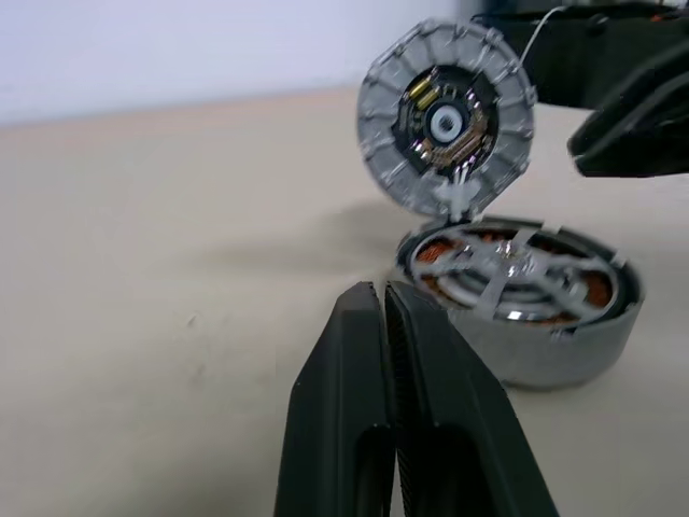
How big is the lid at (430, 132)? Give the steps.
True size ≈ 9.5 cm
Edges: (375, 180), (518, 58)
Size in the image = √((518 - 375)² + (180 - 58)²) = 188 px
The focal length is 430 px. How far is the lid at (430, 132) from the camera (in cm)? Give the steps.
Depth = focal length · true size / size in the image = 430 · 9.5 / 188 = 21.7 cm
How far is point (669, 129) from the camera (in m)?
0.127
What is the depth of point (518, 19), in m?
0.926
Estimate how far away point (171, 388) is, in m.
0.157
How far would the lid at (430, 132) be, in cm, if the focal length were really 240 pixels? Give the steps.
Depth = focal length · true size / size in the image = 240 · 9.5 / 188 = 12.1 cm
